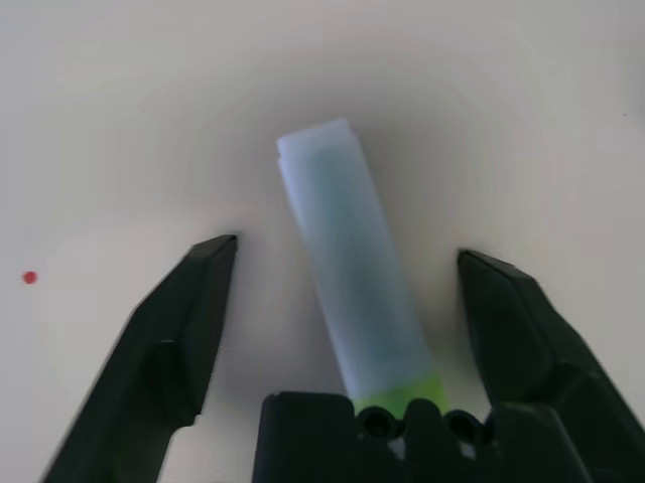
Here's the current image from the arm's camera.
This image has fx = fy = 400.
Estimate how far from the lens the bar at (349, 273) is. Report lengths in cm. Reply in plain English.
The distance from the camera to the bar at (349, 273) comes out to 11.0 centimetres.
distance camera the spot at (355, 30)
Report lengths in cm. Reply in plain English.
The spot at (355, 30) lies at roughly 12.3 centimetres from the camera.
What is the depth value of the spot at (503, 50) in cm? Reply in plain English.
From where the picture was taken, the spot at (503, 50) is about 11.9 centimetres away.
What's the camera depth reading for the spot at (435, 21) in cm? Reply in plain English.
Looking through the camera, the spot at (435, 21) is about 12.1 centimetres away.
